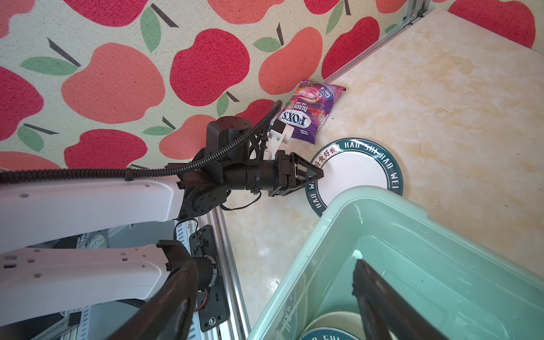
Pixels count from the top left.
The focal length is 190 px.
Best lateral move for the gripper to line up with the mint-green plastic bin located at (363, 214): right.
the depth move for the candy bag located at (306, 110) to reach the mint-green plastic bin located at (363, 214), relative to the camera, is closer
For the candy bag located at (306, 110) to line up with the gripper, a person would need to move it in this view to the left.
